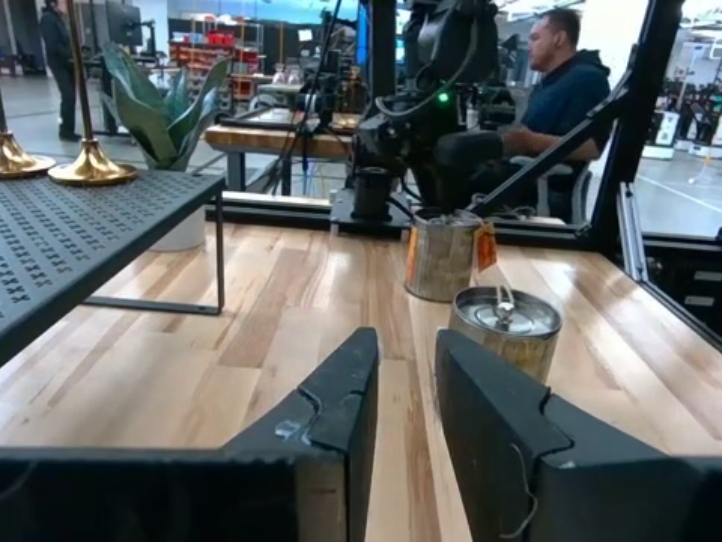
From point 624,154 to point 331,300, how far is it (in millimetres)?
517

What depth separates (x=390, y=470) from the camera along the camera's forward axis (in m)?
0.330

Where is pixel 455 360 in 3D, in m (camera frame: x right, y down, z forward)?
(0.017, 0.016, 0.088)

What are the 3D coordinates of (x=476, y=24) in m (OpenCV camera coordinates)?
(0.108, -0.230, 0.455)

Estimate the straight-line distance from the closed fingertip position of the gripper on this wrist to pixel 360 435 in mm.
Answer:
41

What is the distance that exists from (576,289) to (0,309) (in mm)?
615

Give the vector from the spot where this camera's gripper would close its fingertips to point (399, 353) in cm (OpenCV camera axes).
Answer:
(2.6, 5.8, 35.4)

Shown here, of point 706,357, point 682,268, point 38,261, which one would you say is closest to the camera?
point 38,261

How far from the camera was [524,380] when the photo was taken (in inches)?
3.10

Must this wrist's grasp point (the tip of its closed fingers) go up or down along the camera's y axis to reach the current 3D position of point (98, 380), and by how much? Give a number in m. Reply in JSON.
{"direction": "down", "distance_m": 0.070}

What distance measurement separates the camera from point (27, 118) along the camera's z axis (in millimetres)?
3959

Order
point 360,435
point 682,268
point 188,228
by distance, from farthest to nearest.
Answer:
point 682,268 → point 188,228 → point 360,435

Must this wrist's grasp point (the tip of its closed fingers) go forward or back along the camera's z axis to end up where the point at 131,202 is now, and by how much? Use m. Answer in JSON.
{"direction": "forward", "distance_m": 0.270}

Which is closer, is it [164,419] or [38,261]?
[38,261]

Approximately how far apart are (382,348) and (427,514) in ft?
0.616

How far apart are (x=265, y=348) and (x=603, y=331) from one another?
1.210ft

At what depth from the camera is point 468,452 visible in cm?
8.2

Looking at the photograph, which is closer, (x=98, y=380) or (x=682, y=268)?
(x=98, y=380)

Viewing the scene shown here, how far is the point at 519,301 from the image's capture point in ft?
1.205

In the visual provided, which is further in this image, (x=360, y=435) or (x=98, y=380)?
(x=98, y=380)

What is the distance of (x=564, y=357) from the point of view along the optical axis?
479 mm

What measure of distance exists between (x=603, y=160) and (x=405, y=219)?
0.333 metres

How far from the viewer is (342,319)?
0.515 metres

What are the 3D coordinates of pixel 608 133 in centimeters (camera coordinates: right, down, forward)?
(38.4, -21.4, 75.1)

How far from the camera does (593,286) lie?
655 mm

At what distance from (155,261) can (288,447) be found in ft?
2.007

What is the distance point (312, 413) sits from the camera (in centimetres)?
6.8
